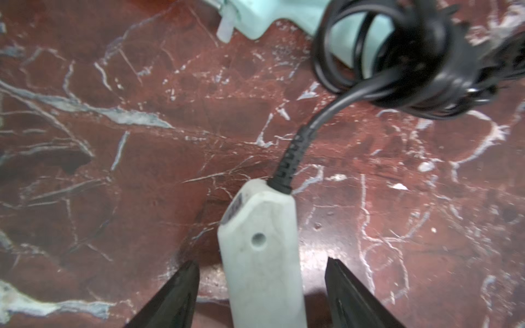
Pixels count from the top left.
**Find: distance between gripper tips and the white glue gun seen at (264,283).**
about 0.8 inches

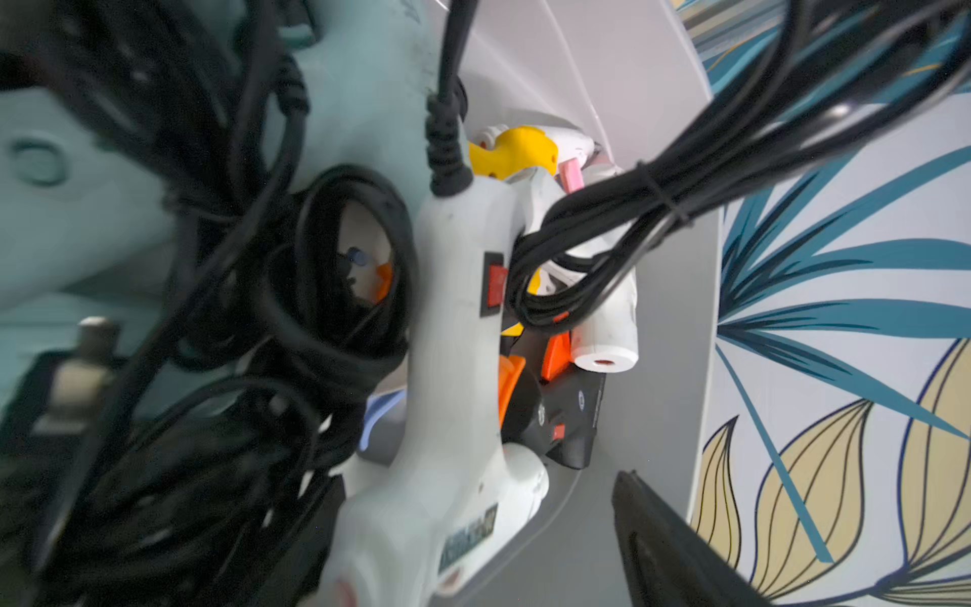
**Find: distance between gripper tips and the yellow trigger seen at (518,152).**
about 6.0 inches

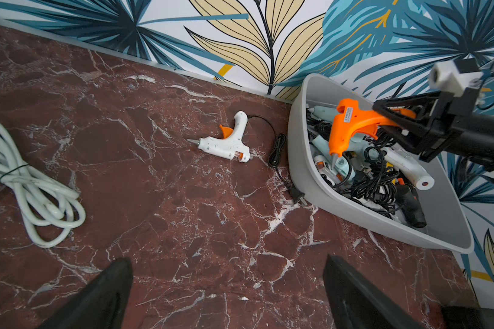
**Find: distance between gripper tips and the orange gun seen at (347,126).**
about 13.2 inches

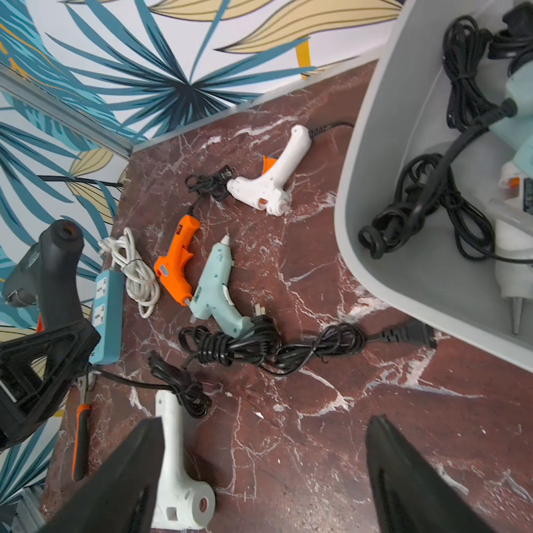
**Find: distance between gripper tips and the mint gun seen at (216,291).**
about 12.0 inches

